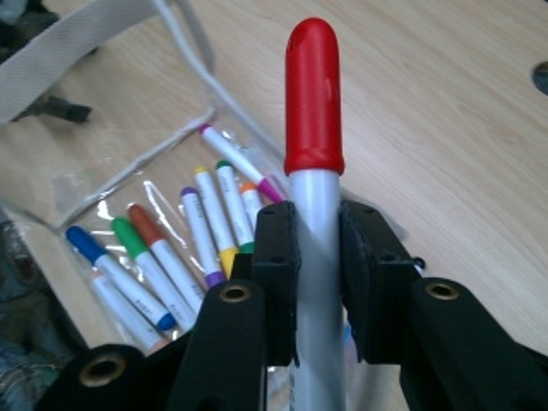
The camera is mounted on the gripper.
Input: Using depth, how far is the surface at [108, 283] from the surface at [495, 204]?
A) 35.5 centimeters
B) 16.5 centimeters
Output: A
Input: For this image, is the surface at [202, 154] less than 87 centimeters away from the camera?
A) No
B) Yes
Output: B
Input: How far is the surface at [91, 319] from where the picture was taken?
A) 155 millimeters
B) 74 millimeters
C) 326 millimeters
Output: C
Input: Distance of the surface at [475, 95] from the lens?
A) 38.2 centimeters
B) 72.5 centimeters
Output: A
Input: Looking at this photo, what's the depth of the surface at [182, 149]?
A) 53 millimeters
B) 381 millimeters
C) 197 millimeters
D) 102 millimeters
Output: B
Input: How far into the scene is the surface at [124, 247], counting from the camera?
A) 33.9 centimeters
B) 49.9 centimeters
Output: A
